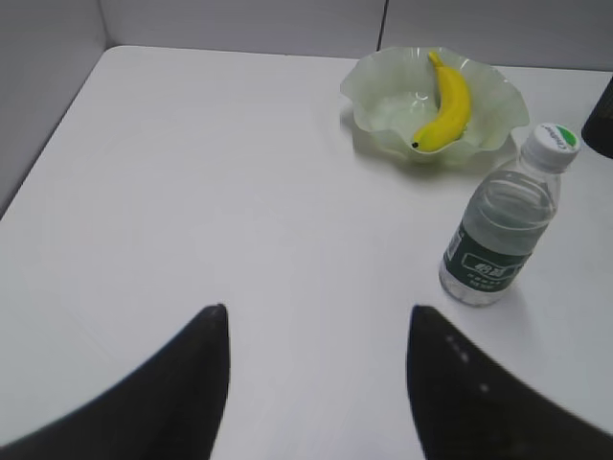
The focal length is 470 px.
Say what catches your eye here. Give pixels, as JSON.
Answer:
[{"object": "water bottle", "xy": [499, 236]}]

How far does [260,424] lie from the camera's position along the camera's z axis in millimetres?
341

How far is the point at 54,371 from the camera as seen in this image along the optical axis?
1.182ft

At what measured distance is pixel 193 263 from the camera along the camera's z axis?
435 mm

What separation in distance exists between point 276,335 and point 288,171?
8.04 inches

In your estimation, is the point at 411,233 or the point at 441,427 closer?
the point at 441,427

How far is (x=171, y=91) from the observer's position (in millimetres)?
623

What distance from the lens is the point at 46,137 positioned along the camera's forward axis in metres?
0.542

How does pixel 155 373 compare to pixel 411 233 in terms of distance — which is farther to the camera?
pixel 411 233

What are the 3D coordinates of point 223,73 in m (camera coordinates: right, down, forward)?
(-0.116, -0.194, 0.660)

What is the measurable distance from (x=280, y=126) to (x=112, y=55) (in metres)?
0.286

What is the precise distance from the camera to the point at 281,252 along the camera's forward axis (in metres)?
0.448

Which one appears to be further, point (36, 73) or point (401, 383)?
point (36, 73)

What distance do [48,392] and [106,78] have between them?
431mm

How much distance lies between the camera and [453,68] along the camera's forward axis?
0.617 metres

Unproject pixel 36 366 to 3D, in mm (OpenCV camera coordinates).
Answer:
(-205, 118, 362)

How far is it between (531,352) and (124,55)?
63.0 cm

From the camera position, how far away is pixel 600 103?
0.574 meters
